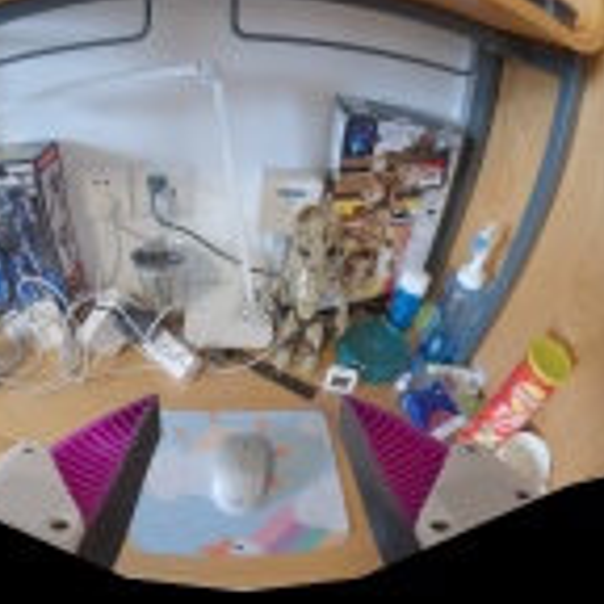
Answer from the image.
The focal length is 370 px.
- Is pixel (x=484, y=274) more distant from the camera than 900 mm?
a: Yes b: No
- b
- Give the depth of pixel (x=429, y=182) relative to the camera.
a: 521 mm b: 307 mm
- a
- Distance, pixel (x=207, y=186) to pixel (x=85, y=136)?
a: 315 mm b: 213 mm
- b
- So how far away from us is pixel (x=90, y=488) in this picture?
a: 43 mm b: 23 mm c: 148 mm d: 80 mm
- d
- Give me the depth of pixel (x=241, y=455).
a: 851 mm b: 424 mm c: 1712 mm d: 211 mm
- b
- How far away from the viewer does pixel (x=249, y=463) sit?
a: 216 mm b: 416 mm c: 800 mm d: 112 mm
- b
